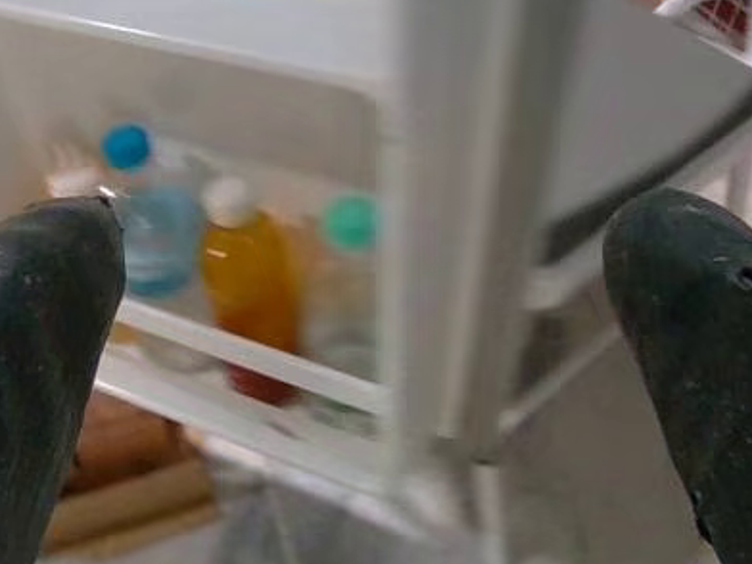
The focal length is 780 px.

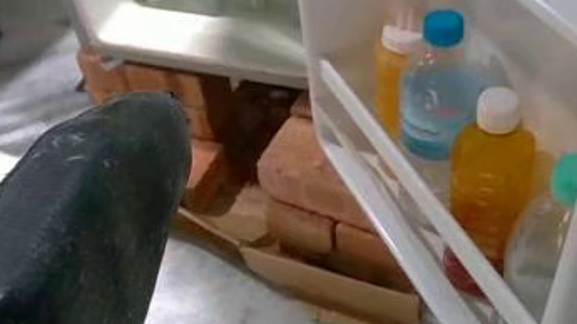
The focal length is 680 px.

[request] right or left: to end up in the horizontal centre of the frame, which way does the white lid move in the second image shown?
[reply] left
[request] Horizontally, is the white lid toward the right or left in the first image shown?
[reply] left
